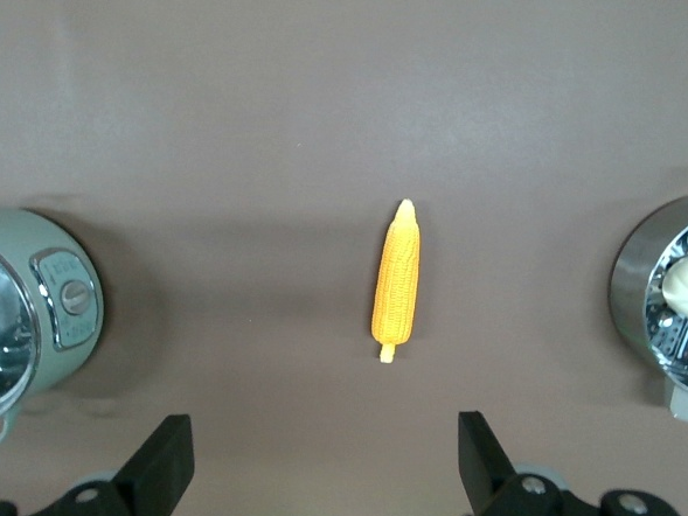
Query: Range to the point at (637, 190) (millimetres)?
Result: Approx. 537mm
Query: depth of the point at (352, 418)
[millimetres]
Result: Approx. 631mm
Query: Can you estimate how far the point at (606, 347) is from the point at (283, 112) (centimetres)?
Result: Approx. 51.4cm
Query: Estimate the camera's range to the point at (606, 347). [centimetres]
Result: Approx. 58.0cm
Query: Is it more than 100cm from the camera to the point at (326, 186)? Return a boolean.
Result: False
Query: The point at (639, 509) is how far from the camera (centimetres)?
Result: Approx. 9.1cm
